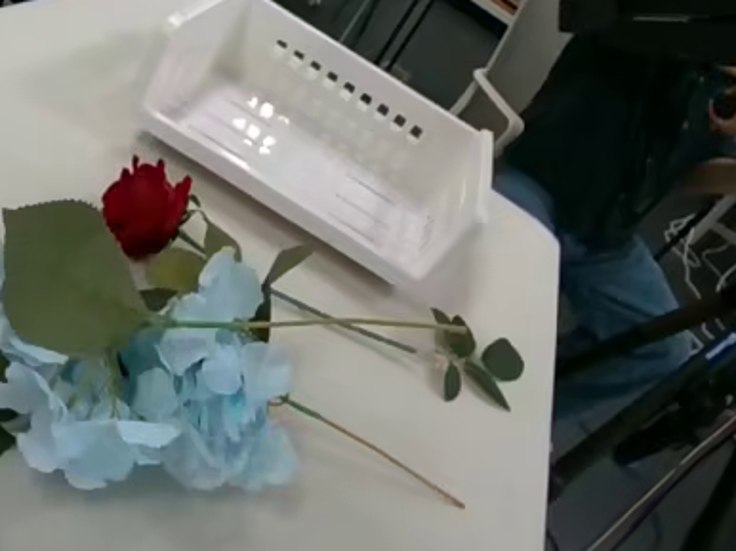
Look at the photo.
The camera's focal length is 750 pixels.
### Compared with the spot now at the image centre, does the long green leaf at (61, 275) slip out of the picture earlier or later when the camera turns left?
later

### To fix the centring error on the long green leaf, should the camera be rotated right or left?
left

